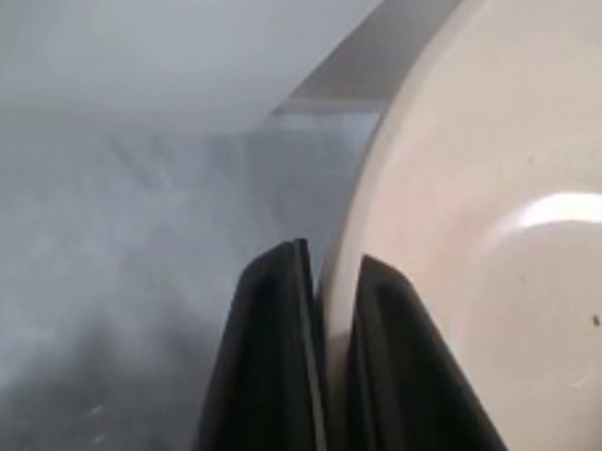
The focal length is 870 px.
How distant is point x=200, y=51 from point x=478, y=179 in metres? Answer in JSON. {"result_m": 0.380}
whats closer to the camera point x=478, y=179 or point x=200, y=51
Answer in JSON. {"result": "point x=478, y=179"}
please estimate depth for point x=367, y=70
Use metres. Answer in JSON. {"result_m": 0.686}
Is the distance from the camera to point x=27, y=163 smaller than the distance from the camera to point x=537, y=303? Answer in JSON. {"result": false}
